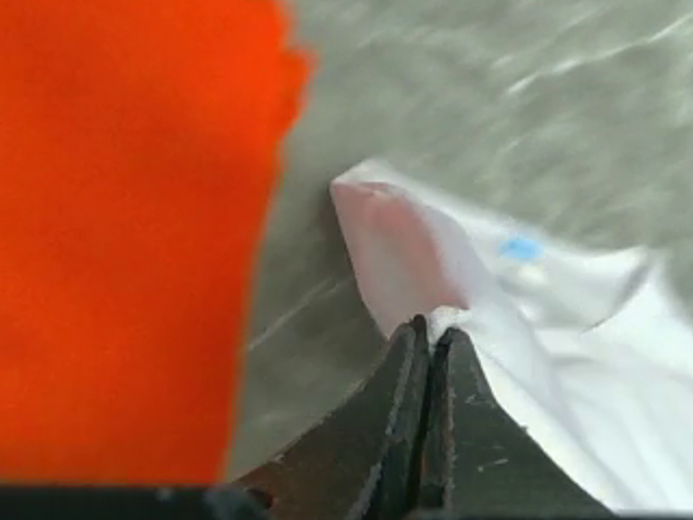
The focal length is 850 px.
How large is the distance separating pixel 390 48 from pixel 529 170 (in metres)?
0.100

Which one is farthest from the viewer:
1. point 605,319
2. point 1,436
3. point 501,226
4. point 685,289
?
point 685,289

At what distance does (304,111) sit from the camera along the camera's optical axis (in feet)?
1.254

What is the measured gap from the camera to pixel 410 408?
0.106 metres

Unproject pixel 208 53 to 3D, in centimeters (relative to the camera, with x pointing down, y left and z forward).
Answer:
(-7.9, 5.2, 33.3)

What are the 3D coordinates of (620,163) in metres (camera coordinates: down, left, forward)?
(-0.056, -0.160, 0.480)

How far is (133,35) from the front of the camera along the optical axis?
319mm

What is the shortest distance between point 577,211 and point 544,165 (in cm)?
3.3

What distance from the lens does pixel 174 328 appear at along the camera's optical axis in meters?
0.316

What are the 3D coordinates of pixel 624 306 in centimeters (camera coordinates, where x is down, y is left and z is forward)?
(2.7, -15.7, 46.4)

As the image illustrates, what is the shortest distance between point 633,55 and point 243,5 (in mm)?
262

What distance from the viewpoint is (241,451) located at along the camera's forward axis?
0.355 m

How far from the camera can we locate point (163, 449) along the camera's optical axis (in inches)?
12.25

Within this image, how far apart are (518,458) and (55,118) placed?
25.4 cm

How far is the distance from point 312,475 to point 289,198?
0.295 meters

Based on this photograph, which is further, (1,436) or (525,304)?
(525,304)

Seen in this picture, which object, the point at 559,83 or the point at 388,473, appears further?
the point at 559,83

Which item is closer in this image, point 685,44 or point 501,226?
point 501,226

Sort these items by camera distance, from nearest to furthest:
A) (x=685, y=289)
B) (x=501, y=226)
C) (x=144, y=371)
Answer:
(x=144, y=371) < (x=501, y=226) < (x=685, y=289)

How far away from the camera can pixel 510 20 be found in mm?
447

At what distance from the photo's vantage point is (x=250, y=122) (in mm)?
338

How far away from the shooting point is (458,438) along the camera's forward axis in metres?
0.094

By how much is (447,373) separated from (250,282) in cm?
25.1
